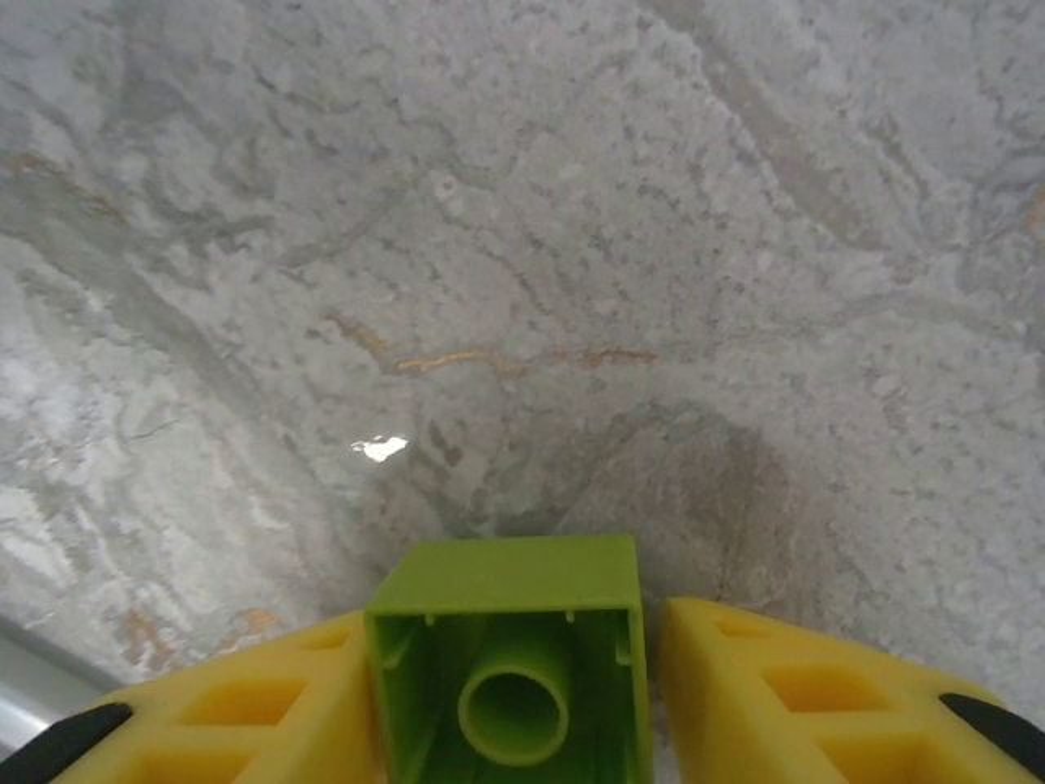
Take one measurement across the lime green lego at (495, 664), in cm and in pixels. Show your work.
Actual size ≈ 3.2 cm
Opposite edges: (373, 670), (644, 657)
Size in the image = √((644 - 373)² + (670 - 657)²) = 271 px
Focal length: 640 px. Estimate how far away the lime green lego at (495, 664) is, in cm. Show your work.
Depth = focal length · actual size / size in the image = 640 · 3.2 / 271 = 7.6 cm
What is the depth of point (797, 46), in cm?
7.9
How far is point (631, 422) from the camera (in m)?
0.089
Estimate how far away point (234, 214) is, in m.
0.092
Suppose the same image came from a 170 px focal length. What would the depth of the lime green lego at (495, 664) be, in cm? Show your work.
Depth = focal length · actual size / size in the image = 170 · 3.2 / 271 = 2.0 cm
